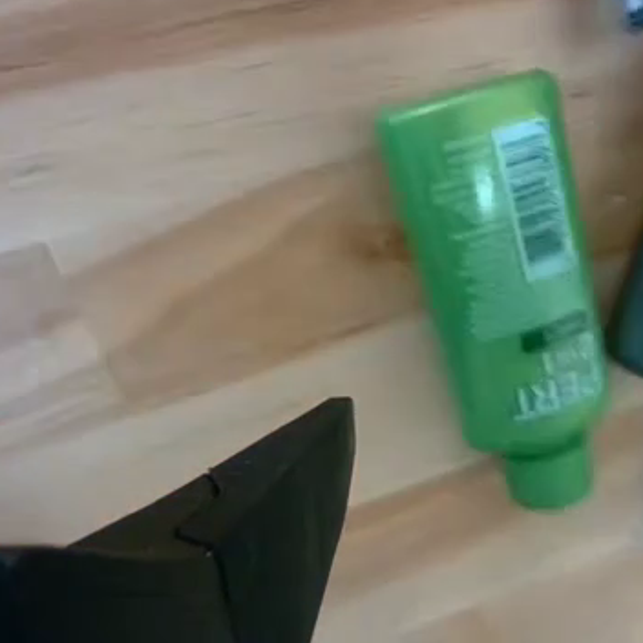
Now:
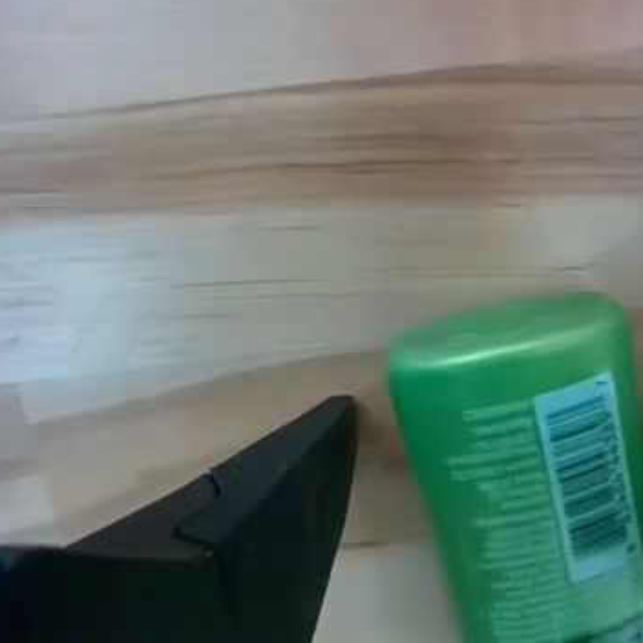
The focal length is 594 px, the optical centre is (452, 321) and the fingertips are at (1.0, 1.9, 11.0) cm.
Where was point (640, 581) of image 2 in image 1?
[577, 286]
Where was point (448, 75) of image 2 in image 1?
out of view
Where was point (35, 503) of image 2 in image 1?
[80, 345]
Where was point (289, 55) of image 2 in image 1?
out of view
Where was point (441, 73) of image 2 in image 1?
out of view
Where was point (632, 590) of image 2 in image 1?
[572, 292]
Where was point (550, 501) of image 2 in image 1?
[508, 216]
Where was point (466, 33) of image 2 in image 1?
out of view
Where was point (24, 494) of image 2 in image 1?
[70, 338]
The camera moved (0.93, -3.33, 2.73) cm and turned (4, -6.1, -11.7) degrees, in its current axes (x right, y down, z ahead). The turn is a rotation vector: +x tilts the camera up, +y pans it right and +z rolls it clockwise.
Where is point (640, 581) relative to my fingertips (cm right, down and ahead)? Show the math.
Same point in image 1: (577, 286)
Lens distortion: small
Corrected for the turn = (577, 286) rotated by (-4, 6.1, 11.7) degrees = (645, 360)
Disparity in y = 360 − 581 = -221 px
Pixels from centre = 360 − 321 = 39 px
Depth = (focal length × move down − pixels from centre × move ahead) ÷ disparity = (594 × (-3.33) − 39 × 2.73) ÷ (-221) = (-1978.02 − 106.47) ÷ (-221) = -2084.49 ÷ (-221) = 9.4 cm
Right of the camera = (x − centre x) × depth ÷ focal length = (640 − 452) × 9.4 ÷ 594 = 3.0 cm
Down from the camera = (y − centre y) × depth ÷ focal length = (581 − 321) × 9.4 ÷ 594 = 4.1 cm
From the fingertips = (right, down, depth) − fingertips = (3.0, 4.1, 9.4) − (1.0, 1.9, 11.0) = (2.0, 2.2, -1.6) cm
Between the fingers? maybe
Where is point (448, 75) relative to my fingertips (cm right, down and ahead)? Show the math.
Same point in image 1: out of view, so can't triangulate
Depth by eye ≈ 9.3 cm
Right of the camera = (x − centre x) × depth ÷ focal length = (448 − 452) × 9.3 ÷ 594 = -0.1 cm
Down from the camera = (y − centre y) × depth ÷ focal length = (75 − 321) × 9.3 ÷ 594 = -3.9 cm
From the fingertips = (right, down, depth) − fingertips = (-0.1, -3.9, 9.3) − (1.0, 1.9, 11.0) = (-1.1, -5.8, -1.7) cm
Between the fingers? no
